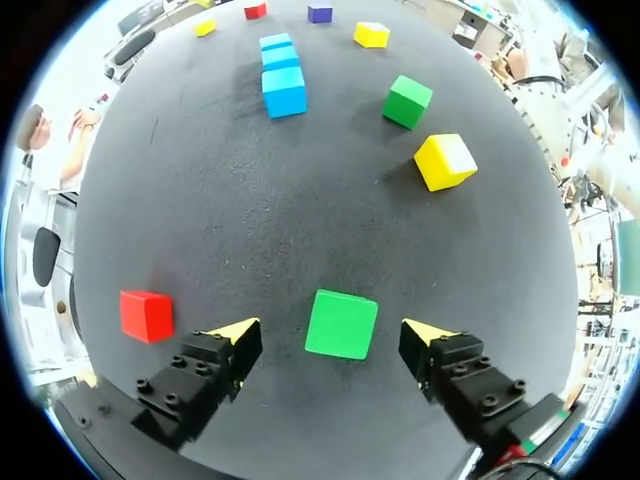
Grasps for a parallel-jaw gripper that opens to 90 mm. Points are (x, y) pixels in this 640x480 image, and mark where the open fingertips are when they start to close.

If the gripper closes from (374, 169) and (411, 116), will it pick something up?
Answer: No

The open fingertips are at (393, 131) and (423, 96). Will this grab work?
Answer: Yes

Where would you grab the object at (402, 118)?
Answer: [[376, 94], [431, 123]]

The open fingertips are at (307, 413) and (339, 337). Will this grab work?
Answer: No

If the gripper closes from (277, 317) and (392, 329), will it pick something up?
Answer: Yes

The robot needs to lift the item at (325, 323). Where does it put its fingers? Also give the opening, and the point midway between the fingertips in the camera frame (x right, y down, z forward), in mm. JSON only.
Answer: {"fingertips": [[291, 310], [381, 325]], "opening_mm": 53, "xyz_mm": [5, 42, 115]}

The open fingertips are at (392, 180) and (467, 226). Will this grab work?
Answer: No

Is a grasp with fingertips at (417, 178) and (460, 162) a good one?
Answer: Yes

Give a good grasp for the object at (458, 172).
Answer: [[400, 152], [472, 191]]

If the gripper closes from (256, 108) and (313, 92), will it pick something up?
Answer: Yes

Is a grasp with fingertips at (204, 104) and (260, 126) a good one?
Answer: No

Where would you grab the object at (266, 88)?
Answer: [[254, 104], [317, 93]]

